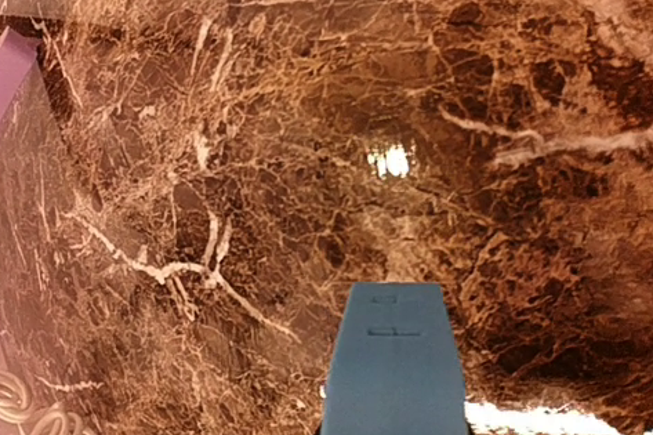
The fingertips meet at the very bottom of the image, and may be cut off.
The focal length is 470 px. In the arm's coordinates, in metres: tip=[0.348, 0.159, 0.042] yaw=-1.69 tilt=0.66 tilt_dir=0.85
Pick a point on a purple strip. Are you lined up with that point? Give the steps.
Purple strip: at (17, 57)
Spot straight below the gripper: (450, 368)
Gap right in the picture ≈ -0.344 m
Gap up in the picture ≈ 0.133 m
Picture right, in the arm's axes = (cos(yaw), sin(yaw)) = (cos(-1.69), sin(-1.69)) = (-0.119, -0.993)
Picture up, in the arm's axes = (-sin(yaw), cos(yaw)) = (0.993, -0.119)
Move = gap right × picture right + gap up × picture up = -0.344 × (-0.119, -0.993) + 0.133 × (0.993, -0.119) = (0.173, 0.326) m
Target = tip + move = (0.348, 0.159) + (0.173, 0.326) = (0.521, 0.485) m
Length of the move = √(0.173² + 0.326²) = 0.369 m
Lined up (within 0.02 m)? 0.369 ≥ 0.02, so no
